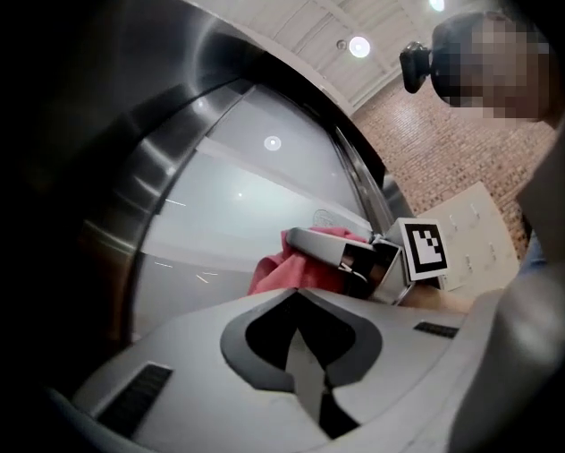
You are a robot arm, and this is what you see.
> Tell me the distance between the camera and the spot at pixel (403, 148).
Estimated at 1629 mm.
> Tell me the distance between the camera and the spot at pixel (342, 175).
Estimated at 665 mm.
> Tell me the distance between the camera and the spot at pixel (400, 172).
Estimated at 1681 mm.
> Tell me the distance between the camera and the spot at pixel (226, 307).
Estimated at 74 mm.
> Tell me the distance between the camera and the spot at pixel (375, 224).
Estimated at 538 mm.
